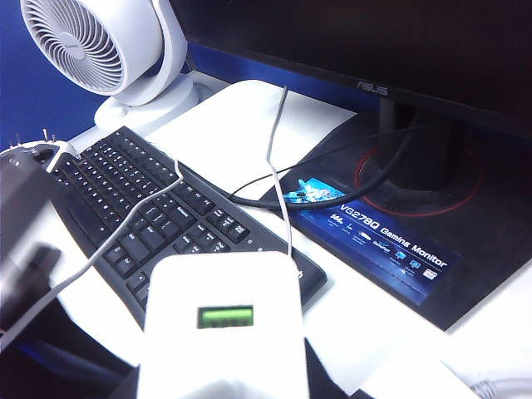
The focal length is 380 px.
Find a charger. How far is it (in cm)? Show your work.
Pixel: (223, 328)
Edges: (145, 325), (300, 325)
Apparent size = 300 - 145 = 155 px
Real size ≈ 3.5 cm
Depth = focal length × real size / apparent size = 380 × 3.5 / 155 = 8.6 cm
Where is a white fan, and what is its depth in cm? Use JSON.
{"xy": [92, 46], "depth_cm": 60.9}
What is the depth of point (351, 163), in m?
0.44
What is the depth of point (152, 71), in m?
0.69
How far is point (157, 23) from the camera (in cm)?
61.6
